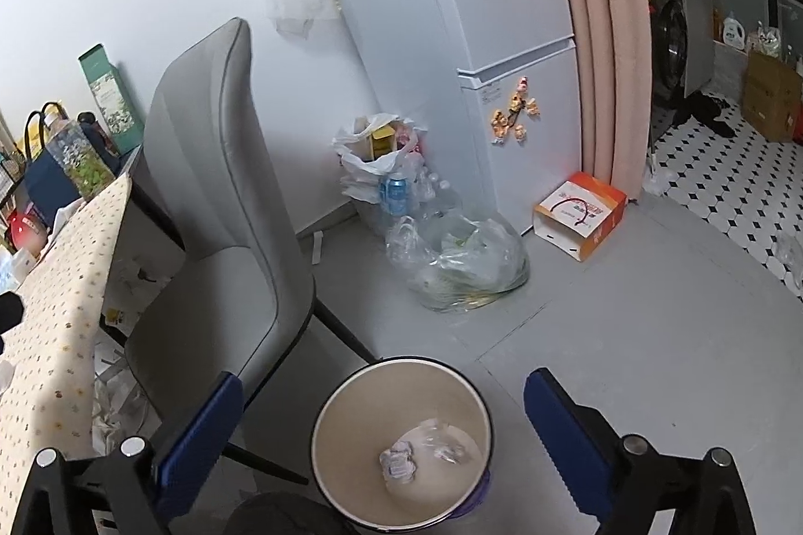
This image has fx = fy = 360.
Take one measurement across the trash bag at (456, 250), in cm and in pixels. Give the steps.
True span ≈ 28.5 cm
Edge pixels: (451, 210), (465, 311)
Span in pixels = √((465 - 451)² + (311 - 210)²) = 102 px
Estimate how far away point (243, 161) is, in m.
0.442
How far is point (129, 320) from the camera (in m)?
1.149
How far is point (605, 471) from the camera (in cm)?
5.8
